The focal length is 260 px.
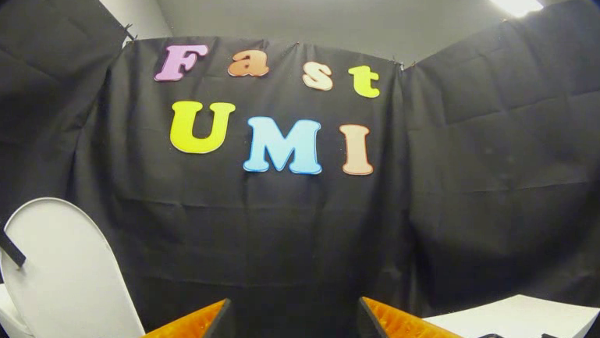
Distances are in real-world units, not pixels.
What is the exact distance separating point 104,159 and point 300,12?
192.2 centimetres

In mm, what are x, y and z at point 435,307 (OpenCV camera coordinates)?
(663, 740, 926)

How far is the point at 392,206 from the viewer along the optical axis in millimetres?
1250

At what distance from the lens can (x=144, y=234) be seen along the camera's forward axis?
964 mm

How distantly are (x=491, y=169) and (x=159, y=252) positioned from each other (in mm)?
1532

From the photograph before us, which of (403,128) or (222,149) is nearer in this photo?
(222,149)

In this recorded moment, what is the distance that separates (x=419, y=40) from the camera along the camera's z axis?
6.089ft

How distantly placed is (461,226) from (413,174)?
42.5 cm

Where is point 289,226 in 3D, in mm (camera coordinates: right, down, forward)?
(-46, 301, 1138)

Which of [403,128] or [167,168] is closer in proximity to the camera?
[167,168]

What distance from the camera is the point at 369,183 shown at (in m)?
1.299

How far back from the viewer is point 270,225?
1118mm

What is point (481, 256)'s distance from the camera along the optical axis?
2.646 ft

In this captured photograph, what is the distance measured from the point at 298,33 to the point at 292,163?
150.4 cm

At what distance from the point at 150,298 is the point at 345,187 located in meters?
1.143

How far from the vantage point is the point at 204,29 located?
191.8 cm

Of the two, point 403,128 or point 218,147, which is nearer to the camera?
point 218,147

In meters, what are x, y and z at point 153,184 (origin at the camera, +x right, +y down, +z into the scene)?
(-0.666, 0.065, 1.028)

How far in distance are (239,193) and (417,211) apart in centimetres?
87.3

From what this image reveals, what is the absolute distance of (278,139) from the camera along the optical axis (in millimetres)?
1229

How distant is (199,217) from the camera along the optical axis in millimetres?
1050
